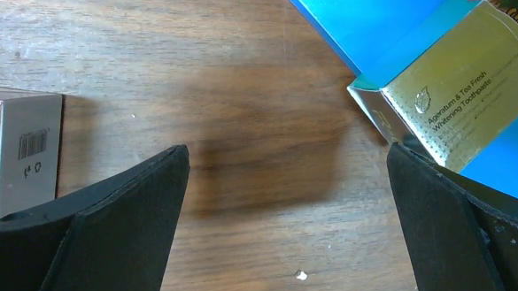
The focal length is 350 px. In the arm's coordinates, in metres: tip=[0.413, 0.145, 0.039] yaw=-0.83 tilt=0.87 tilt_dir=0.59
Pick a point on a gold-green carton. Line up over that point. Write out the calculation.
Gold-green carton: pixel (460, 115)
Where the gripper would land: (279, 145)
Offset right in the image ≈ 0.062 m
Offset up in the image ≈ 0.016 m
Image right, in the arm's axes = (cos(yaw), sin(yaw)) = (cos(-0.83), sin(-0.83)) = (0.675, -0.738)
Image up, in the arm's axes = (-sin(yaw), cos(yaw)) = (0.738, 0.675)
Move = offset right · image right + offset up · image up = 0.062 · (0.675, -0.738) + 0.016 · (0.738, 0.675) = (0.054, -0.035) m
New position = tip + move = (0.413, 0.145) + (0.054, -0.035) = (0.467, 0.110) m
Length of the move = √(0.054² + (-0.035)²) = 0.064 m
Lined up to begin with (within 0.02 m)? 0.064 ≥ 0.02, so no
